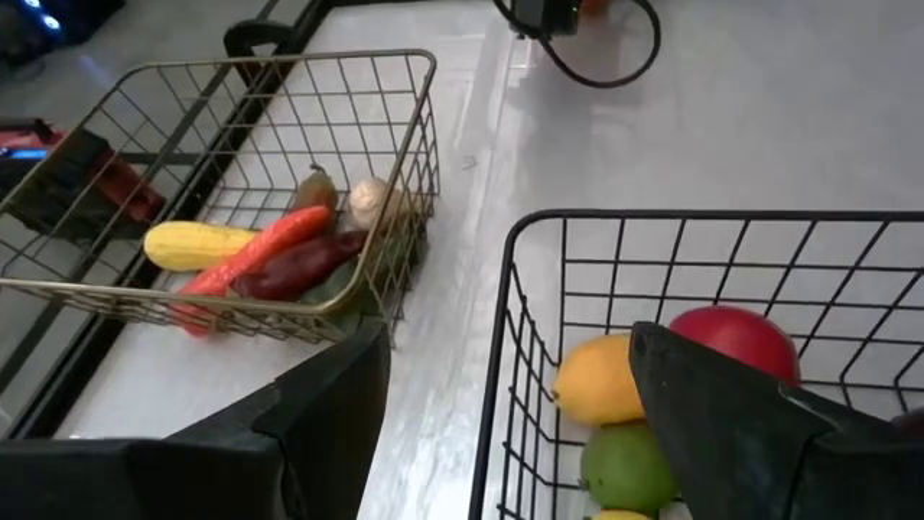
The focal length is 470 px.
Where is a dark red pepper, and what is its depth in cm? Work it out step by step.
Position in the image: (296, 272)
Endpoints: (292, 248), (313, 286)
Apparent size = √((313 - 292)² + (286 - 248)²) = 43 px
True size ≈ 3.3 cm
Depth = focal length · true size / apparent size = 470 · 3.3 / 43 = 36.1 cm
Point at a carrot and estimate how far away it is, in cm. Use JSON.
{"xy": [303, 224], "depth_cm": 36.1}
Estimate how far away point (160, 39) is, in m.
2.656
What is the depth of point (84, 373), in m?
0.377
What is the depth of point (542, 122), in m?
0.466
